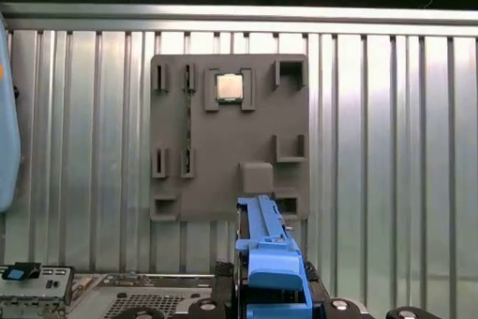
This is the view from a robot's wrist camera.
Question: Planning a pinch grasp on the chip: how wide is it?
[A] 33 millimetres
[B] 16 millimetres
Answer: [A] 33 millimetres

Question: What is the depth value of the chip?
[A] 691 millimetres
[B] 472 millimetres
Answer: [B] 472 millimetres

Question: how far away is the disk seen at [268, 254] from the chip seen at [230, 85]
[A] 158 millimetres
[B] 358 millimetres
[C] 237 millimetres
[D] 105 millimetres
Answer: [B] 358 millimetres

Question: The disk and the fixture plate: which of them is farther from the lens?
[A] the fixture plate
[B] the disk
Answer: [A] the fixture plate

